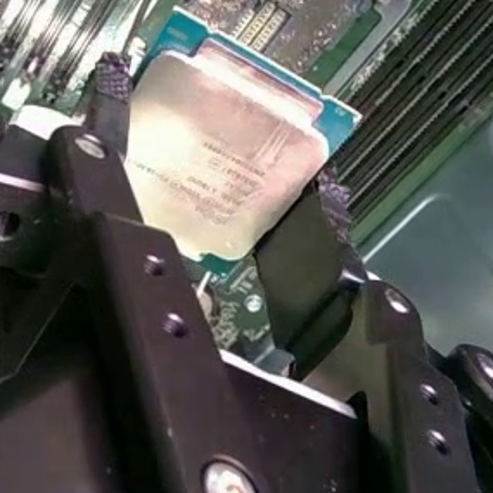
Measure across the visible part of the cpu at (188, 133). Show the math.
True size ~ 4.2 cm
Edges: (130, 98), (296, 198)
Size in pixels = sqrt((296 - 130)**2 + (198 - 98)**2) = 194 px
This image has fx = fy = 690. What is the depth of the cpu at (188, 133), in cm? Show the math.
Distance = focal length * true size / size in pixels = 690 * 4.2 / 194 = 14.9 cm
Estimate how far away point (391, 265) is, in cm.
26.0
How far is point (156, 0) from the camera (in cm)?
22.8
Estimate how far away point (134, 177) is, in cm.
14.8
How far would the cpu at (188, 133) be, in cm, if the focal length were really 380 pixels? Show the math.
Distance = focal length * true size / size in pixels = 380 * 4.2 / 194 = 8.2 cm
